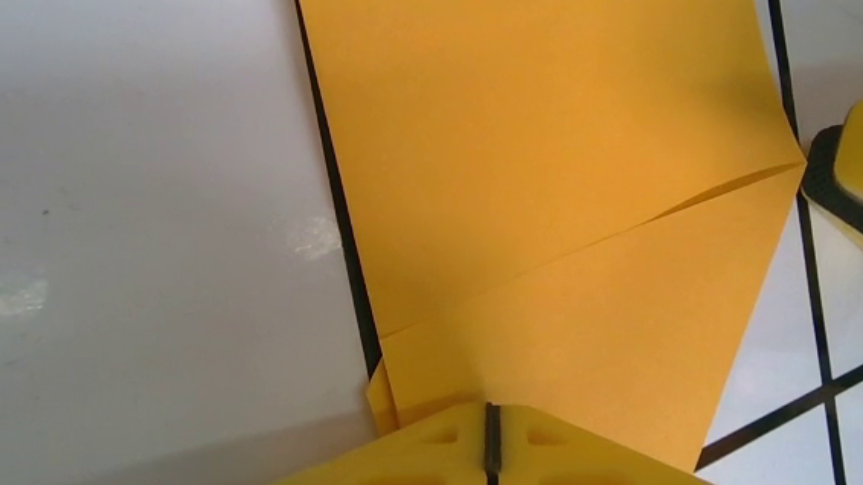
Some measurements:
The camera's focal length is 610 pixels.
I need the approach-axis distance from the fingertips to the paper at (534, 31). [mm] Close to 35mm.
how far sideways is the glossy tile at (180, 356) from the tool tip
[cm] 4.0cm left, more or less.
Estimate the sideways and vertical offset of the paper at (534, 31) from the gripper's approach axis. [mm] Move 7mm right and 55mm up.
